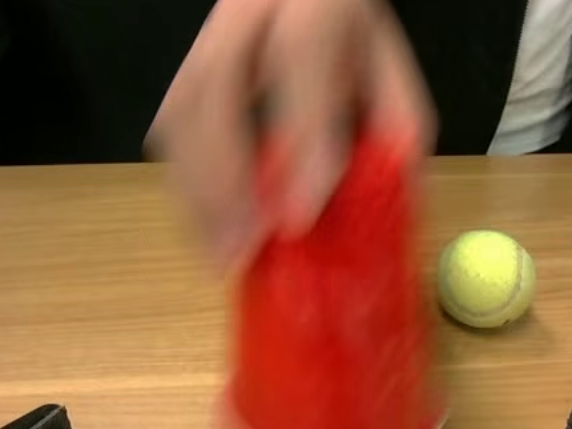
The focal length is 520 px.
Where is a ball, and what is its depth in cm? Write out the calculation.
Location: (486, 279)
Opposite edges: (486, 229), (486, 329)
Size in the image = 329 - 229 = 100 px
Physical size ≈ 6.4 cm
Depth = focal length * physical size / size in the image = 520 * 6.4 / 100 = 33.3 cm
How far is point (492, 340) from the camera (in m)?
0.34
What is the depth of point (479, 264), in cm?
31.6
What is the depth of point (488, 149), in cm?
65.1
